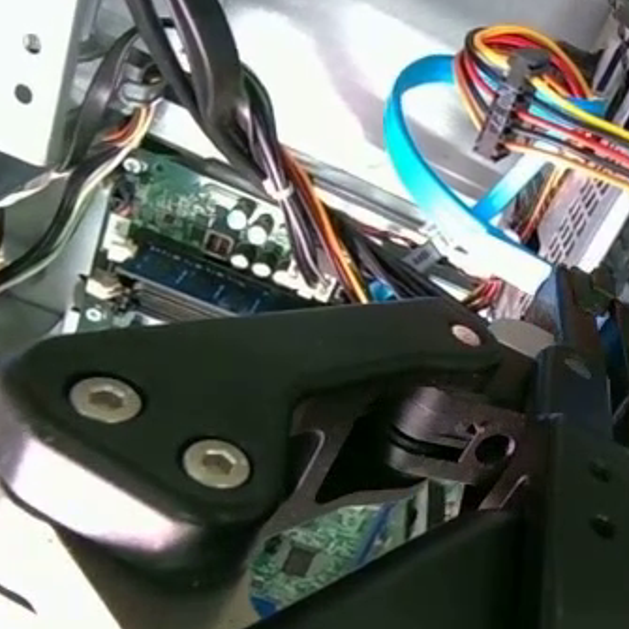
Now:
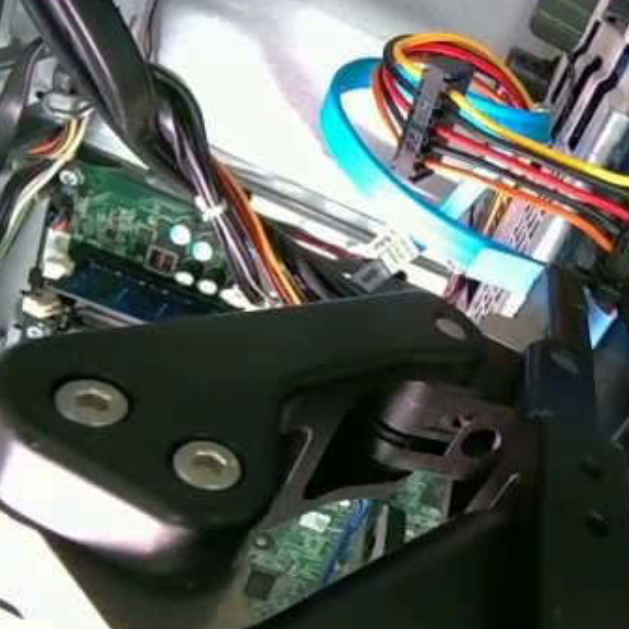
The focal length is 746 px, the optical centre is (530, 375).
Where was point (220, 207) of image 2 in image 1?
[287, 190]
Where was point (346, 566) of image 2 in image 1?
[387, 541]
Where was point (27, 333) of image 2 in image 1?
[86, 315]
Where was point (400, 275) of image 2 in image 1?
[445, 260]
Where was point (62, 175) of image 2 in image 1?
[127, 163]
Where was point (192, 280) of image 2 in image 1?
[246, 263]
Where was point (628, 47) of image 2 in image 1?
out of view
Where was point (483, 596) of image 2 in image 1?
on the gripper
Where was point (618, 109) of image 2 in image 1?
out of view
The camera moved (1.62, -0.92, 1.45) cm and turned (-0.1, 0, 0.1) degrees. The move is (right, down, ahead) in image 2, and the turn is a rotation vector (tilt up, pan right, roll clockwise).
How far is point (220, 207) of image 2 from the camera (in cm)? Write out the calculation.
Same point in image 1: (287, 190)
Lens distortion: small
With the camera's turn undone = (287, 190) rotated by (0.1, 0, -0.1) degrees = (287, 189)
Parallax in x = 287 - 220 = 67 px
Pixels from centre = 287 - 530 = -243 px
Depth = (focal length * move right - pixels from centre * move ahead) / parallax = (746 * 1.62 - (-243) * 1.45) / 67 = (1208.52 - (-352.35)) / 67 = 1560.87 / 67 = 23.3 cm
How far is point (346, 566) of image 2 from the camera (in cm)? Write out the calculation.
Same point in image 1: (387, 541)
Lens distortion: small
With the camera's turn undone = (387, 541) rotated by (0.1, 0, -0.1) degrees = (387, 540)
Parallax in x = 387 - 346 = 41 px
Pixels from centre = 387 - 530 = -143 px
Depth = (focal length * move right - pixels from centre * move ahead) / parallax = (746 * 1.62 - (-143) * 1.45) / 41 = (1208.52 - (-207.35)) / 41 = 1415.87 / 41 = 34.5 cm
